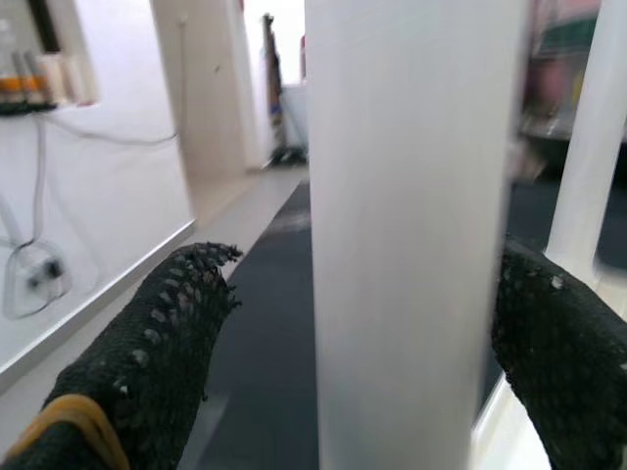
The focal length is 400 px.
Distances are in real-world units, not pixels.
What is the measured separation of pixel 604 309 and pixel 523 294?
0.043 ft

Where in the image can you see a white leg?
[410,236]

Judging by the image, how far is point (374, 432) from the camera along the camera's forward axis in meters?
0.070

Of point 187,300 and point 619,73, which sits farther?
point 619,73

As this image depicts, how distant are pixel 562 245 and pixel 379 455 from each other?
1.137ft

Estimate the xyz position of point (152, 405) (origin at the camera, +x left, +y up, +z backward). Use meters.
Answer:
(0.025, -0.028, -0.062)

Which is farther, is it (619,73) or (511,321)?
(619,73)

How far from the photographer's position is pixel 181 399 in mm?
68

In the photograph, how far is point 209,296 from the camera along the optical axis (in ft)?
0.270

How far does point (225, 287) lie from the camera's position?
0.310 feet

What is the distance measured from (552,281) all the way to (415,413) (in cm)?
3.6

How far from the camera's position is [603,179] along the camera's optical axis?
0.310m

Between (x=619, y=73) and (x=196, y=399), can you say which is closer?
(x=196, y=399)

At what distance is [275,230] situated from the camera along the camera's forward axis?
0.529 meters

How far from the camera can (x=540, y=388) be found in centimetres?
7.3

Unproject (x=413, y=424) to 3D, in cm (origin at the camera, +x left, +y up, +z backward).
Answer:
(-1.8, -3.4, -6.7)

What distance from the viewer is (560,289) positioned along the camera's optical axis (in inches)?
2.81

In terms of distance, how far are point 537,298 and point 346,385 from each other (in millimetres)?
40
